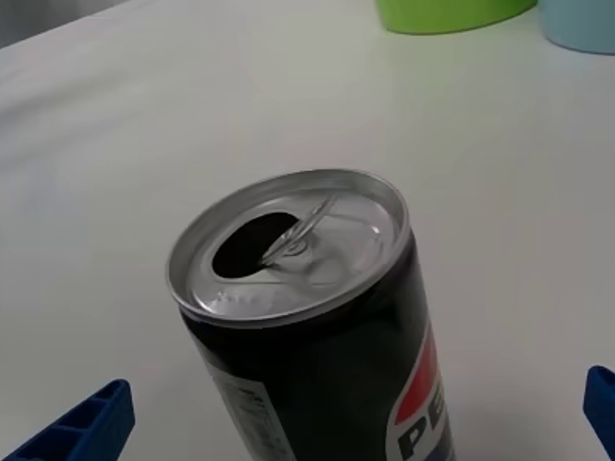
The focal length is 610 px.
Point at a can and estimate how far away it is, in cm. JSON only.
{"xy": [316, 326], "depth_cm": 11.0}
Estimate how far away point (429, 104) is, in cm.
41.4
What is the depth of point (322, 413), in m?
0.12
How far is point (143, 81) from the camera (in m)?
0.59
